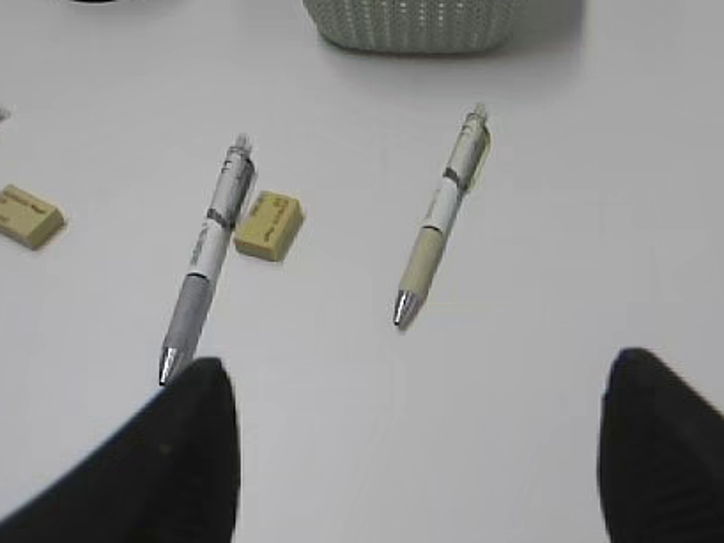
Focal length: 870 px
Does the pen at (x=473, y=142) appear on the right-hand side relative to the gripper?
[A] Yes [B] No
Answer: [A] Yes
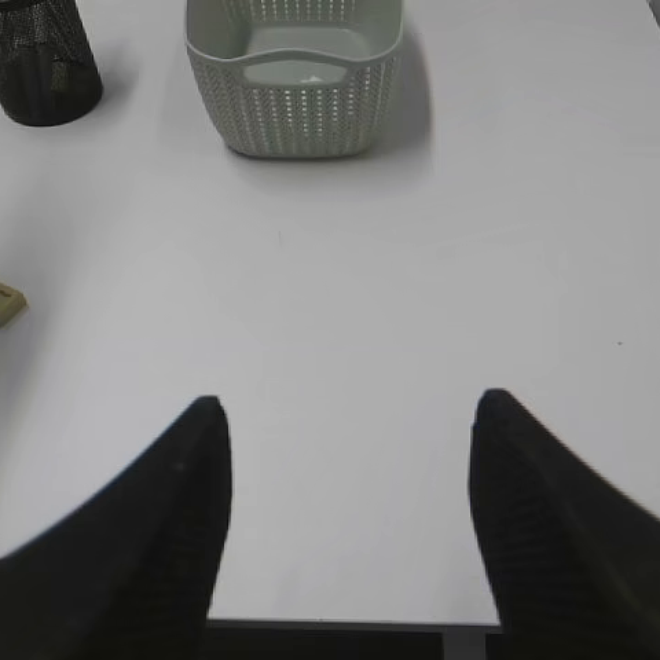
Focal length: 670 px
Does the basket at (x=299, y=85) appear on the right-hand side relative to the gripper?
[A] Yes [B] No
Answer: [B] No
